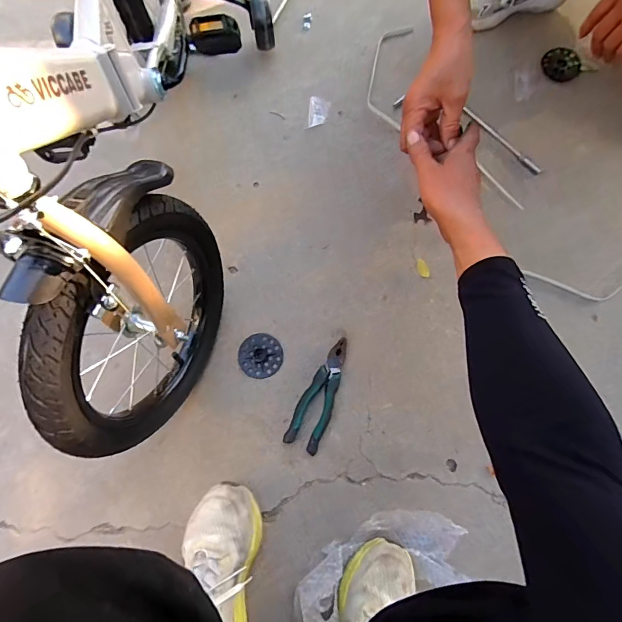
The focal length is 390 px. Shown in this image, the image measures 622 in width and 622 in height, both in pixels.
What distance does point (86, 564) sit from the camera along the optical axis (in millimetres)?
322

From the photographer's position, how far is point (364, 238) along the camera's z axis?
71.3 centimetres

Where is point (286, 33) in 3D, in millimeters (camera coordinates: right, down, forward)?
(-50, -572, 797)

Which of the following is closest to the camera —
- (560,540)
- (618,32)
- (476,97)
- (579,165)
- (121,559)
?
(560,540)

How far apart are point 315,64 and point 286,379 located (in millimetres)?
621

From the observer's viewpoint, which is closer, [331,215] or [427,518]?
[427,518]

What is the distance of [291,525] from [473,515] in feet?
0.93

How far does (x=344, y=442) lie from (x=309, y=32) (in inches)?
31.58

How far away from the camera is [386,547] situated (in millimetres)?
567

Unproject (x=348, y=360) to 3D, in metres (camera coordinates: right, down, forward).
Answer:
(0.063, 0.085, 0.660)

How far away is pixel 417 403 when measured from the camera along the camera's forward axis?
65.2 cm

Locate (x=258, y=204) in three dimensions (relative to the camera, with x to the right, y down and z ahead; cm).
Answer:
(-9.8, -20.0, 72.9)

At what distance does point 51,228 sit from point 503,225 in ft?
2.34

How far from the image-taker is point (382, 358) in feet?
2.17

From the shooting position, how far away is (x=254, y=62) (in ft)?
2.60

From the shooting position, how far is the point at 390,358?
662 millimetres

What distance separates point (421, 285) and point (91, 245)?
0.52 m

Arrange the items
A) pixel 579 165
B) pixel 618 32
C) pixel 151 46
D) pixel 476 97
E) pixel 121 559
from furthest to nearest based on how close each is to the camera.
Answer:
1. pixel 476 97
2. pixel 579 165
3. pixel 151 46
4. pixel 618 32
5. pixel 121 559

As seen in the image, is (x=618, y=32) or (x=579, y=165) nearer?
(x=618, y=32)

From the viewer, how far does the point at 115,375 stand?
0.69 m

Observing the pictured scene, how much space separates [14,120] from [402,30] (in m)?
0.74

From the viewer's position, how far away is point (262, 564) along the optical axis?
60.0cm

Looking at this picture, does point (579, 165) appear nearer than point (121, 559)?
No
